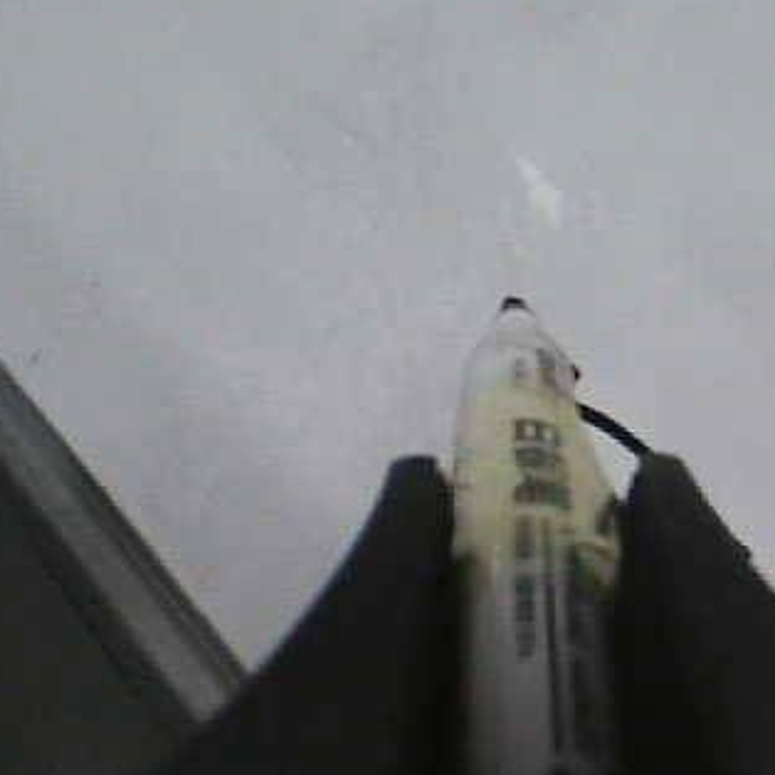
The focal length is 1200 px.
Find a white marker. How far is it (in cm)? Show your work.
Pixel: (531, 497)
Endpoints: (460, 570), (615, 570)
Size in the image = 615 - 460 = 155 px
Actual size ~ 1.2 cm
Distance = focal length * actual size / size in the image = 1200 * 1.2 / 155 = 9.3 cm
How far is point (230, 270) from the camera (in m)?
0.336
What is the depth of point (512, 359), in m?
0.118
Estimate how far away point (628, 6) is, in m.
0.289
